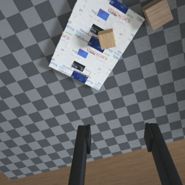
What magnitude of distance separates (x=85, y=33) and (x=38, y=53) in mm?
118

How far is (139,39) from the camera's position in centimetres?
36.2

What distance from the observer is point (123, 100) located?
44.4cm

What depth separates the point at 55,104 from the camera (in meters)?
0.47

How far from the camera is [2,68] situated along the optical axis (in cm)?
42.1

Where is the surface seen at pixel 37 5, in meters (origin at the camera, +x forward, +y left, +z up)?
(0.344, 0.102, 0.163)

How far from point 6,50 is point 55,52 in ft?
0.36

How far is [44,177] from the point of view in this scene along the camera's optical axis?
5.529ft

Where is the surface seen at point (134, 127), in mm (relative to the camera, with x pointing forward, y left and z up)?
(490, -115, -96)

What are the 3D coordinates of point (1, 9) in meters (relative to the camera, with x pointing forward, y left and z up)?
(0.353, 0.171, 0.157)

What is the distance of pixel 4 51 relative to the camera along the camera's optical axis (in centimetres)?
39.8

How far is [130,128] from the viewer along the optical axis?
0.49 metres

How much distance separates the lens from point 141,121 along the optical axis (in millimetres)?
478

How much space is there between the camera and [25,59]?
0.41 metres

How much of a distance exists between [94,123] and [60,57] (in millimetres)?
206
